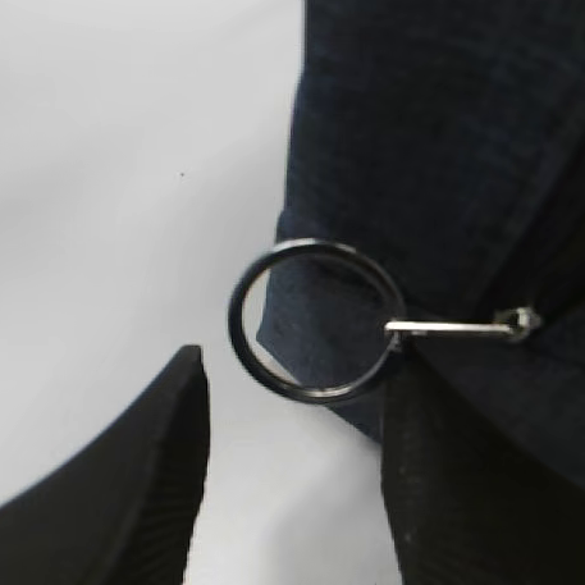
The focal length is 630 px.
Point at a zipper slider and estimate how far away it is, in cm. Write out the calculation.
Location: (512, 325)
Opposite edges: (385, 325), (540, 325)
Span in the image = 540 − 385 = 155 px
Actual span ≈ 2.5 cm
Depth = focal length × actual span / span in the image = 630 × 2.5 / 155 = 10.2 cm
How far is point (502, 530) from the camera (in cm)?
6.4
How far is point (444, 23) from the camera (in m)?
0.071
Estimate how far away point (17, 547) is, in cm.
6.1
